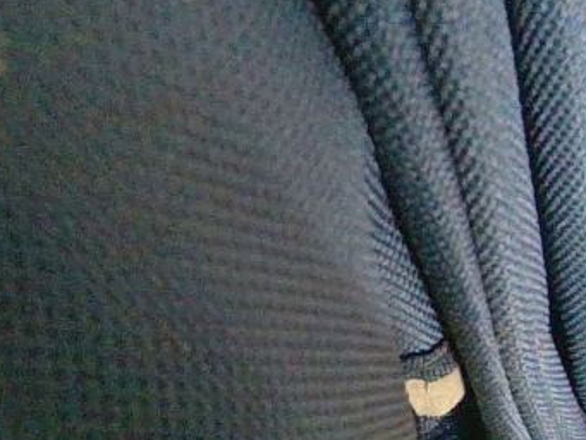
(1) For this image, determine the depth of pixel (122,430).
Solution: 50 millimetres
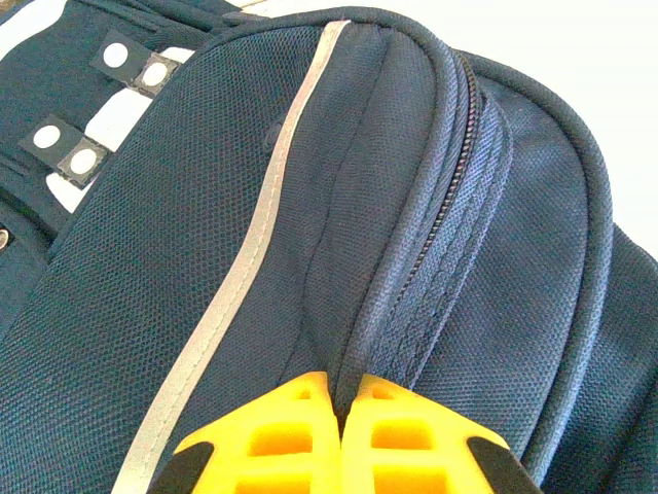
(2) For this image, determine the depth of pixel (558,392).
Solution: 93 millimetres
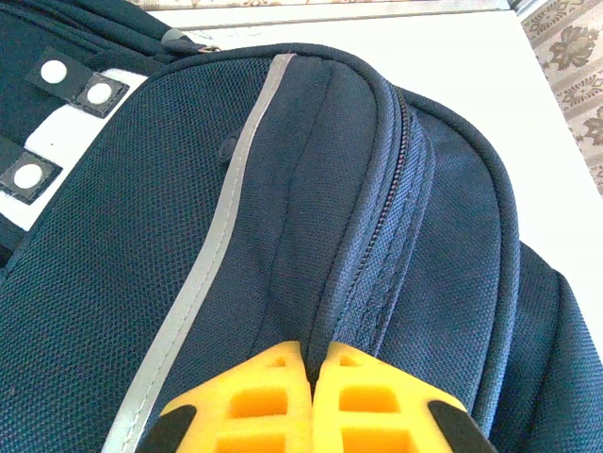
(3) For this image, determine the depth of pixel (230,421).
Solution: 61 millimetres
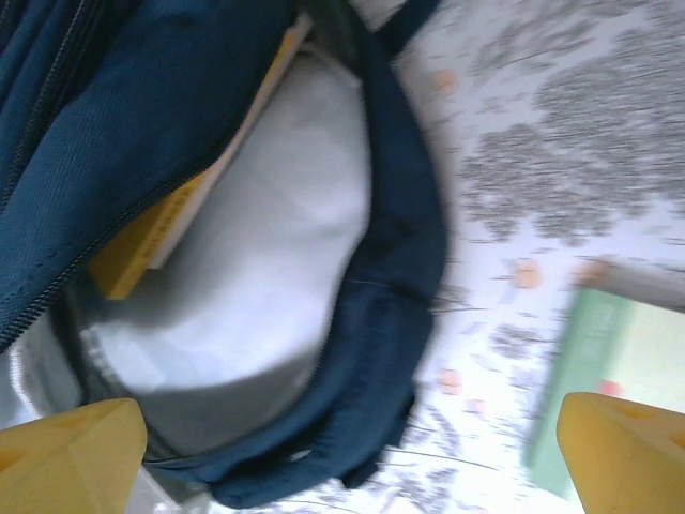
(4) For this image, determine the depth of pixel (382,191).
Solution: 215 millimetres
